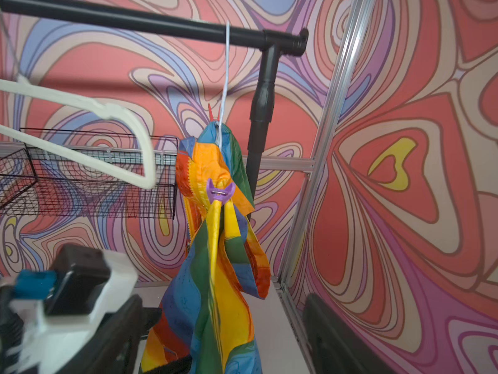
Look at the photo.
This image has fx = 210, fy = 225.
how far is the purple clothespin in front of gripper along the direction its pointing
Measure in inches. Something like 5.1 inches.
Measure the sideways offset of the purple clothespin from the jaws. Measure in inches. Probably 0.3 inches left.
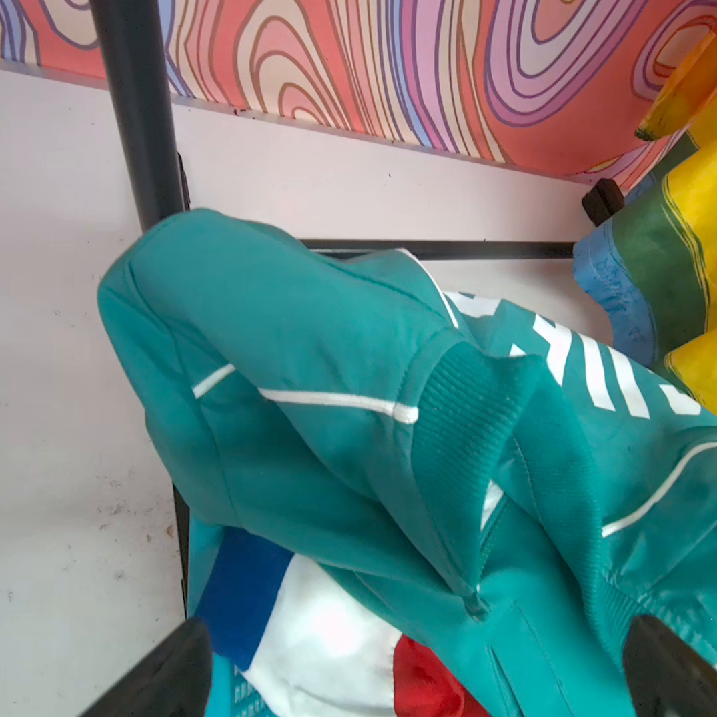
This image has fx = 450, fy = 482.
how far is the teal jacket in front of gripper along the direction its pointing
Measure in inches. Something like 4.3 inches.
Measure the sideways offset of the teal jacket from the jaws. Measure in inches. Probably 1.7 inches right.
